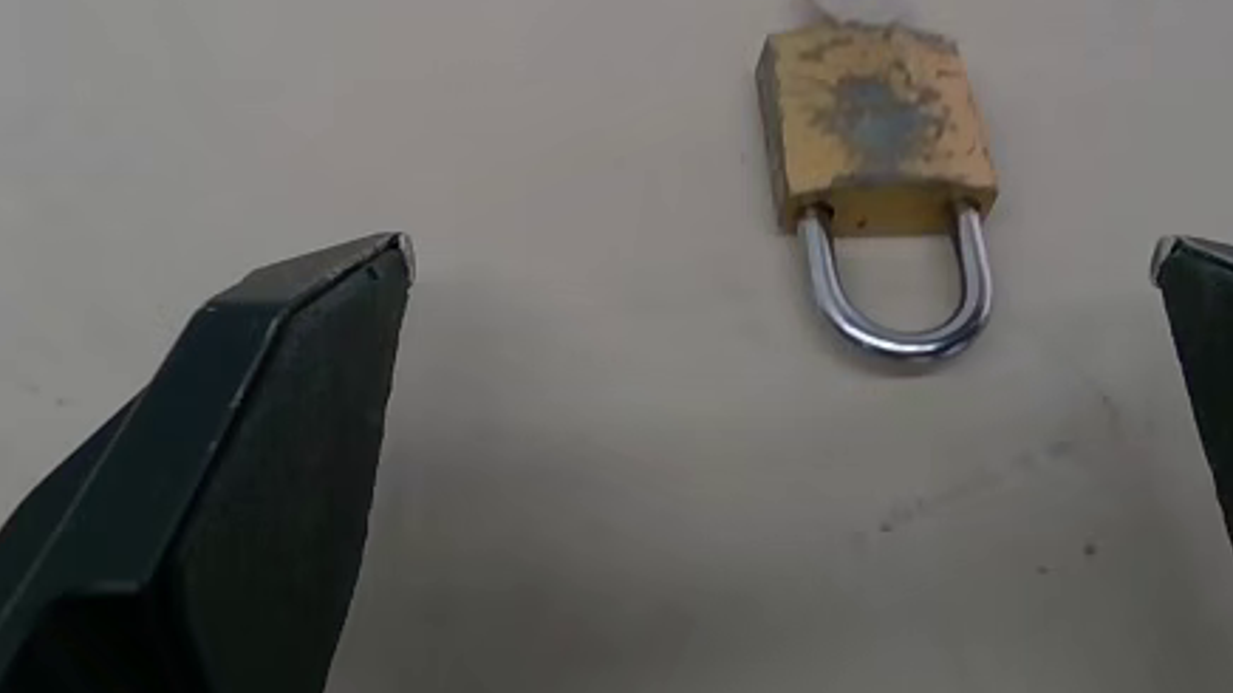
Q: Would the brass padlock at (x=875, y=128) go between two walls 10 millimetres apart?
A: no
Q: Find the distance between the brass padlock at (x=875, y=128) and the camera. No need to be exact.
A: 12 centimetres
